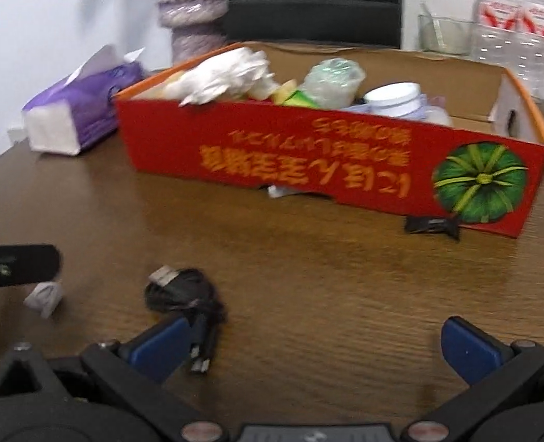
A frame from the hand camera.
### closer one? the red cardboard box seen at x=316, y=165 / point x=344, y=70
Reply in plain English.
Looks like the red cardboard box seen at x=316, y=165.

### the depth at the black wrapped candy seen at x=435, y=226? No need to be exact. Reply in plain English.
The depth is 22 cm.

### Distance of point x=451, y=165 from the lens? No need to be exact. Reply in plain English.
The camera is 21 cm from point x=451, y=165.

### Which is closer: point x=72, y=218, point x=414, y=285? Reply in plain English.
Point x=414, y=285 is closest.

